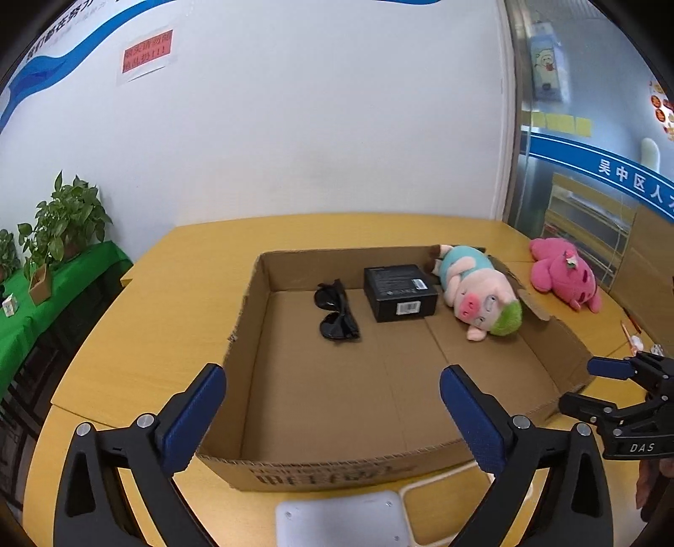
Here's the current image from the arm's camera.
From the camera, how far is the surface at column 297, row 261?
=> About 43.4 centimeters.
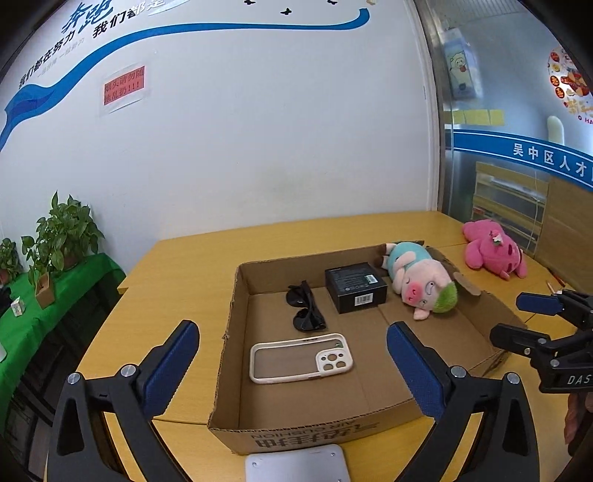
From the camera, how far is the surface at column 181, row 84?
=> About 63.4 centimeters.
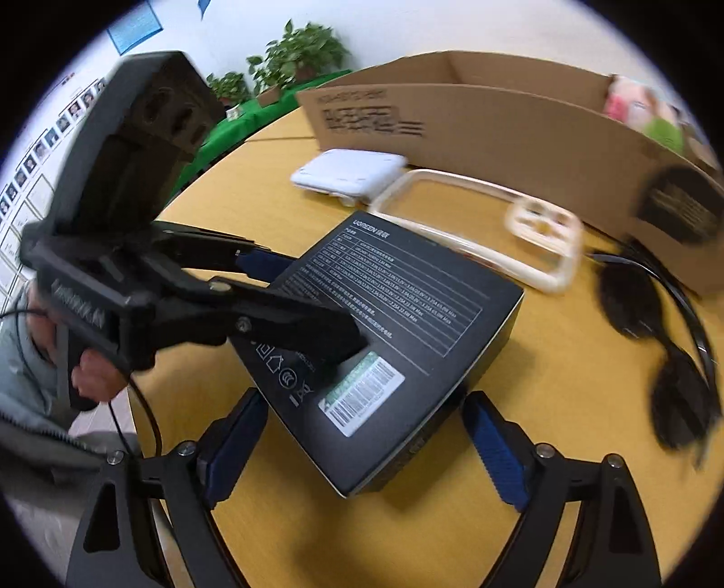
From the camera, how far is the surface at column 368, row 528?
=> About 9.5 centimeters.
